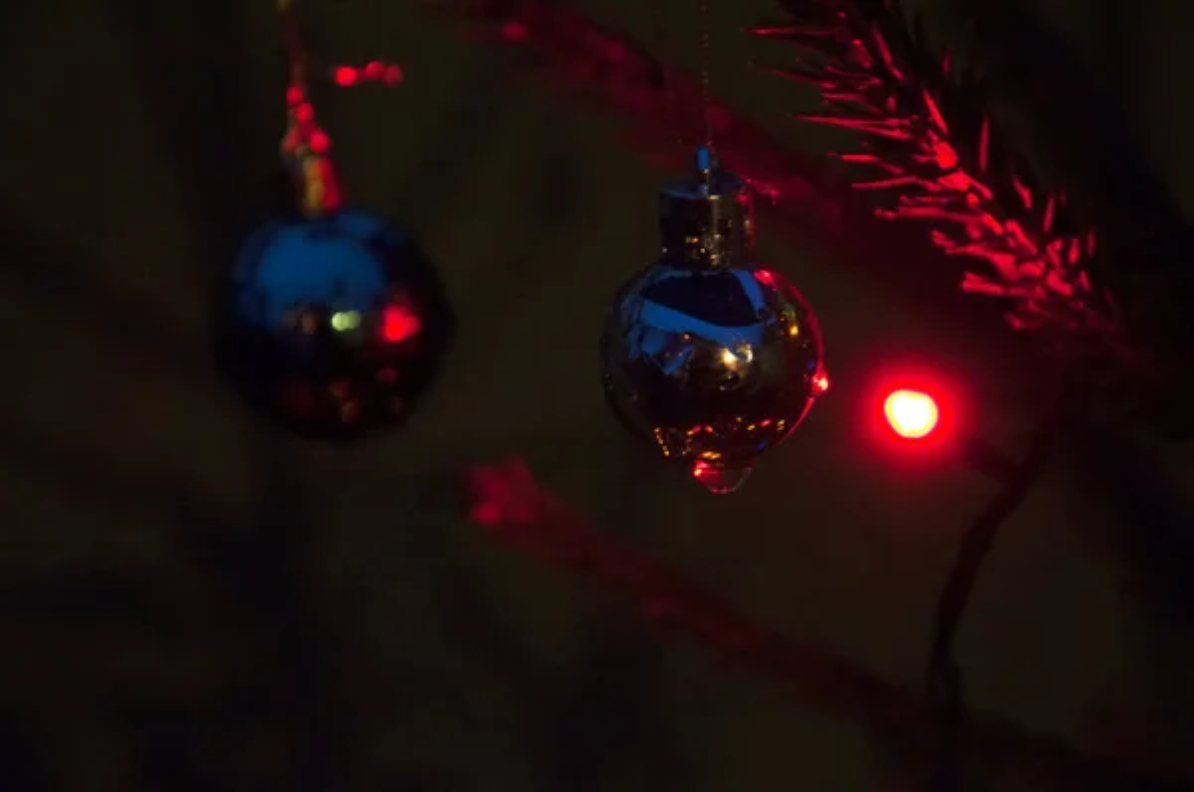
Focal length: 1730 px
Q: I want to know how far the blue christmas bauble at (333,325) is from the glass ornament at (713,339). Use cm. Roughly is fine.
A: Estimated: 5 centimeters.
Q: distance from camera to the blue christmas bauble at (333,325) (cm)? Roughly is fine.
A: About 23 centimeters.
Q: Find the true width of the glass ornament at (713,339). Use cm. Roughly is fine.
A: 3 centimeters wide.
